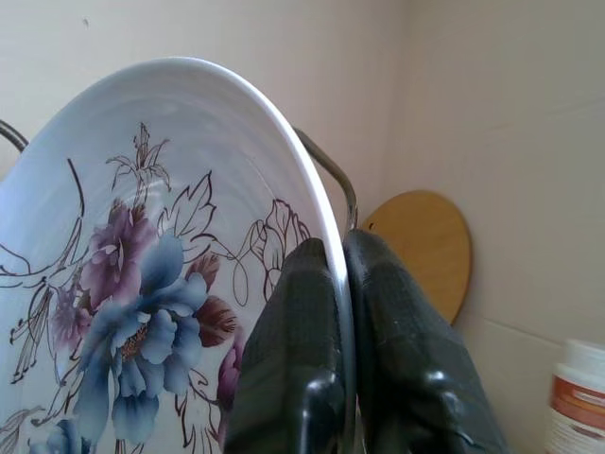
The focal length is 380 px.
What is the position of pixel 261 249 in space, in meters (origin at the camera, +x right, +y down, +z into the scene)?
(-0.013, 0.008, 0.118)

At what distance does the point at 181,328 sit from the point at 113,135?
0.282 feet

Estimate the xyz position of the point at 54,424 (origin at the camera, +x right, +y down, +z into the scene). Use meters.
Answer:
(-0.095, 0.077, 0.146)

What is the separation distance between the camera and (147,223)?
0.494ft

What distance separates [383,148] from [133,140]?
0.720 meters

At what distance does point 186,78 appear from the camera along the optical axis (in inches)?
4.97

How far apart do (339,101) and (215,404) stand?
74.6 cm

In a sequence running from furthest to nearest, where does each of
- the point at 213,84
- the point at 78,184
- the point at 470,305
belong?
the point at 470,305
the point at 78,184
the point at 213,84

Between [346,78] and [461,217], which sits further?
[346,78]

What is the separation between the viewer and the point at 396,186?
0.757 m

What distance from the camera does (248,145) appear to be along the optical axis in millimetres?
120

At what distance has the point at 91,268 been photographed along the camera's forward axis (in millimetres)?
160

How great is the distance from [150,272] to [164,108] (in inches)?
2.41

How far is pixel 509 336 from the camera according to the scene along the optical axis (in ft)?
1.440

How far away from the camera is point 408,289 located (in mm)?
66

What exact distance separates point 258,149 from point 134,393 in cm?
9.4

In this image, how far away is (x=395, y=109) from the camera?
2.662 ft

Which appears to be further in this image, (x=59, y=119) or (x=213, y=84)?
(x=59, y=119)

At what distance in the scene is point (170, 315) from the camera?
0.436ft

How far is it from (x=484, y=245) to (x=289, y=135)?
1.559 feet

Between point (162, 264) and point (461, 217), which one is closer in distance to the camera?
point (162, 264)

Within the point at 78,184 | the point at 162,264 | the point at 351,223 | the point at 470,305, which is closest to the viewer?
the point at 162,264

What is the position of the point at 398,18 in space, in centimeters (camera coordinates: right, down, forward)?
(21.0, -44.4, 83.2)
